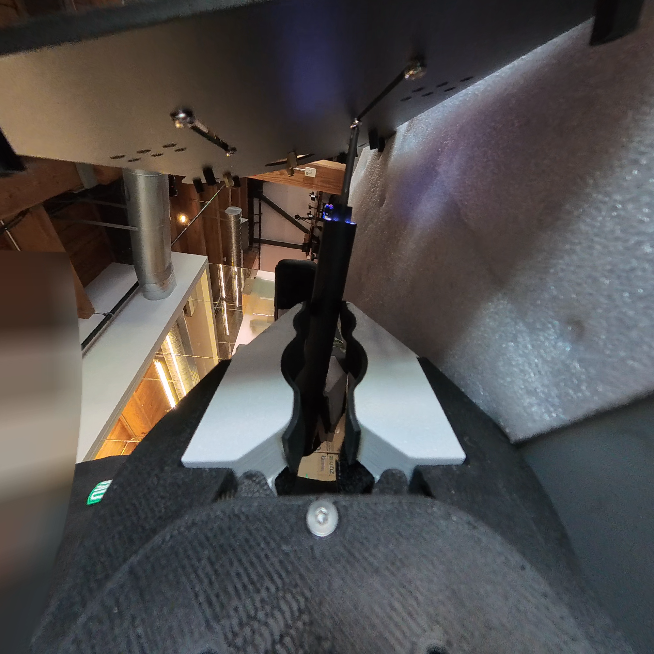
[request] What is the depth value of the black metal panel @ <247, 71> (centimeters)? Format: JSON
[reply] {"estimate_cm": 4.7}
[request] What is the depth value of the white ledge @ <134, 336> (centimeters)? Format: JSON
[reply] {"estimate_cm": 277.4}
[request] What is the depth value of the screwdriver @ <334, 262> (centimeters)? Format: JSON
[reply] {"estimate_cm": 12.7}
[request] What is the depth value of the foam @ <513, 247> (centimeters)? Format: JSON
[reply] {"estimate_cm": 7.3}
